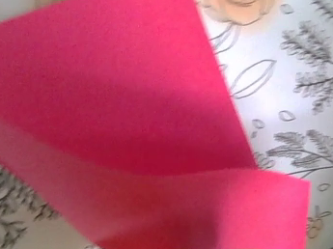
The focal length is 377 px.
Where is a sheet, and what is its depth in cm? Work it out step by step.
Pixel: (108, 119)
Endpoints: (45, 200), (194, 1)
Size in pixels = √((194 − 45)² + (200 − 1)²) = 249 px
True size ≈ 6.8 cm
Distance = focal length × true size ÷ size in pixels = 377 × 6.8 ÷ 249 = 10.3 cm
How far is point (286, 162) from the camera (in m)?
0.138
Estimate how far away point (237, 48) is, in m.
0.120
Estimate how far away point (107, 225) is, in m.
0.104
